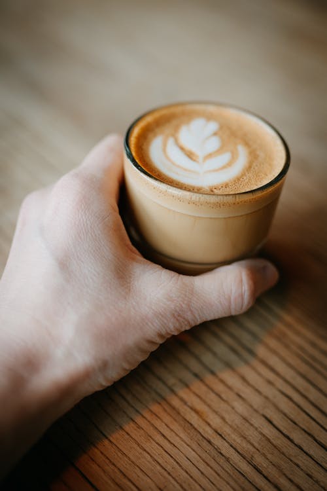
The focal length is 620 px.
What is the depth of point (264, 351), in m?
0.333
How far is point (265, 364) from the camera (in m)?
0.327
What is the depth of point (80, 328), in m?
0.282
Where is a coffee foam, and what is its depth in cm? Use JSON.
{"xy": [206, 148], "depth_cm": 34.2}
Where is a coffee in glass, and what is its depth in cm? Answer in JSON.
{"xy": [201, 184], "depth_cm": 32.1}
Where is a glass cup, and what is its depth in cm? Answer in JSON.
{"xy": [196, 218], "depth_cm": 29.7}
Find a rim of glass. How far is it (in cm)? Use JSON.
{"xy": [199, 192], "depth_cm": 30.4}
